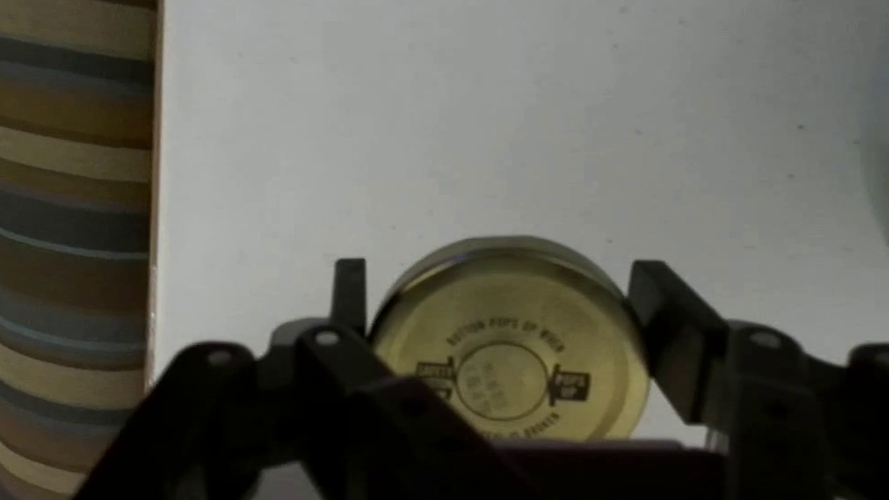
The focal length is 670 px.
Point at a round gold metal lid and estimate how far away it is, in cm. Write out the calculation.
Position in the image: (503, 322)
Opposite edges: (416, 264), (638, 418)
Size in pixels = sqrt((638 - 416)**2 + (418 - 264)**2) = 270 px
Physical size ~ 6.2 cm
Depth = focal length * physical size / size in pixels = 670 * 6.2 / 270 = 15.4 cm
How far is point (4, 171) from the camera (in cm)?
36.6
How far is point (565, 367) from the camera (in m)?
0.152
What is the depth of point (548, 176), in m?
0.242
